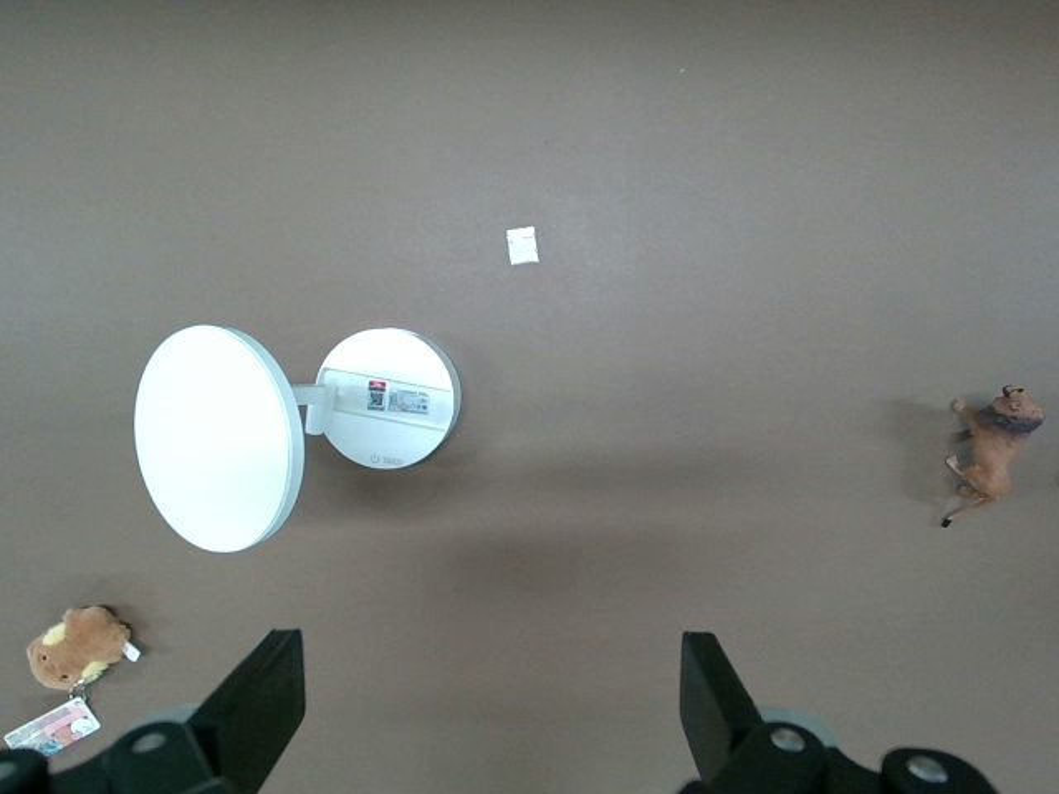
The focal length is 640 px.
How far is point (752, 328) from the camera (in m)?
0.545
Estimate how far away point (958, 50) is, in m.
0.515
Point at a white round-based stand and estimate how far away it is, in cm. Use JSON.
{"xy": [384, 399], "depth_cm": 53.5}
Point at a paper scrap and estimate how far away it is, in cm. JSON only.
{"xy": [520, 245], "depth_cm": 54.3}
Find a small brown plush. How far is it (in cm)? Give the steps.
Pixel: (76, 645)
Edge pixels: (57, 623), (100, 673)
Size in pixels = √((100 − 57)² + (673 − 623)²) = 66 px
True size ≈ 5.8 cm
Distance = focal length × true size ÷ size in pixels = 640 × 5.8 ÷ 66 = 56.2 cm
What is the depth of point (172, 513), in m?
0.338
